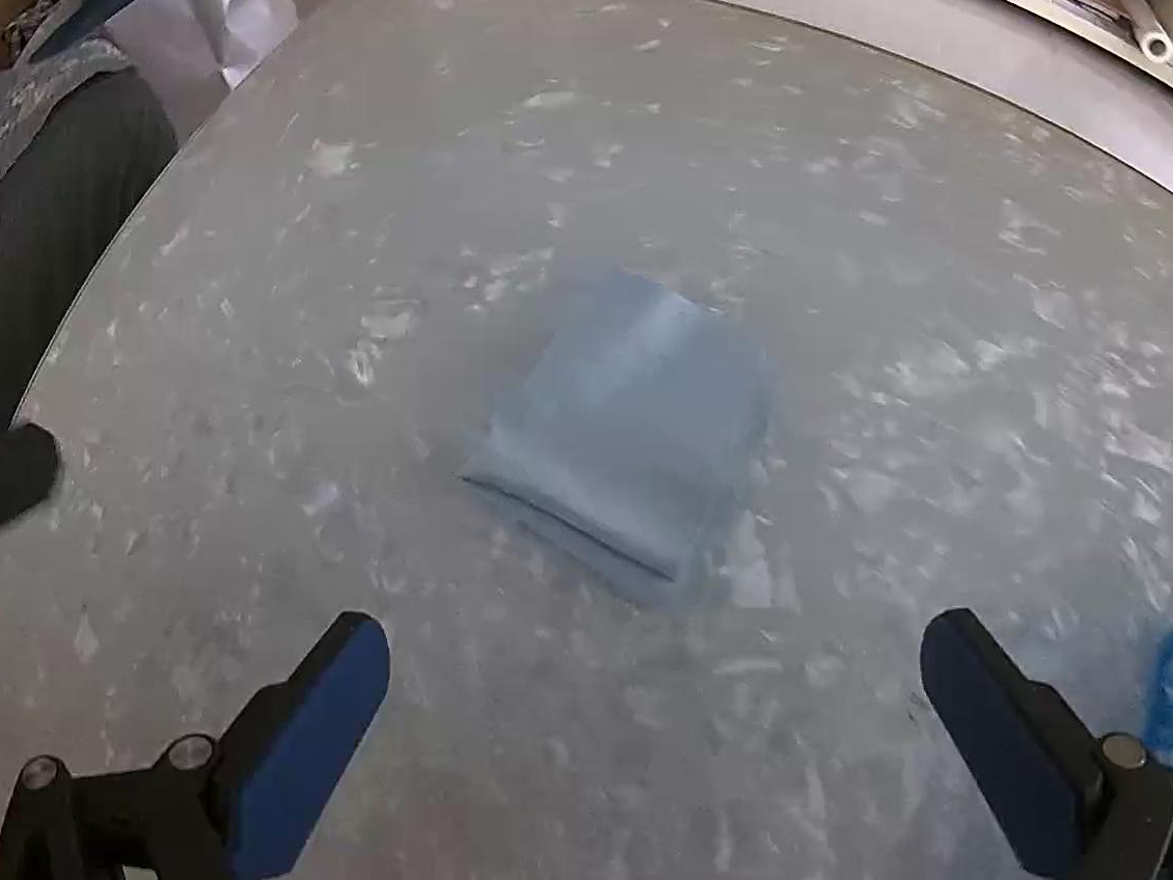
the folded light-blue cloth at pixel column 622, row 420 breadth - 7 cm
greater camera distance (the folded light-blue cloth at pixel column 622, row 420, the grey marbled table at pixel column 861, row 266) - The grey marbled table
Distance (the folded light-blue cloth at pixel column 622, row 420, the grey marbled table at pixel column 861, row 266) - 10 cm
